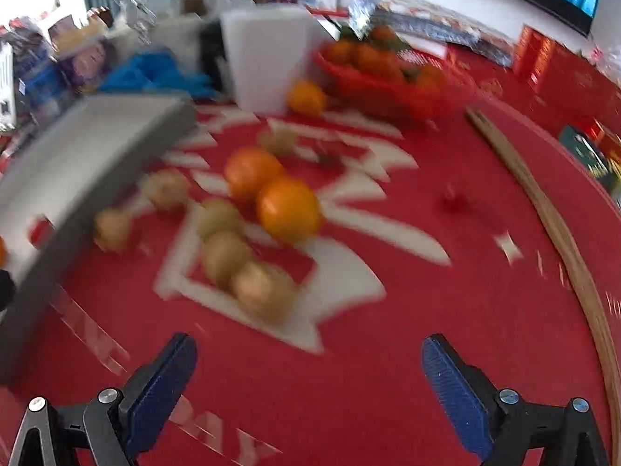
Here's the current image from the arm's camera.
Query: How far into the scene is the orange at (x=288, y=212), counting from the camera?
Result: 14.7 centimeters
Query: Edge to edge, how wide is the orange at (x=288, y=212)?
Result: 3.3 centimeters
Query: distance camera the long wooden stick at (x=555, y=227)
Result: 17.4 centimeters
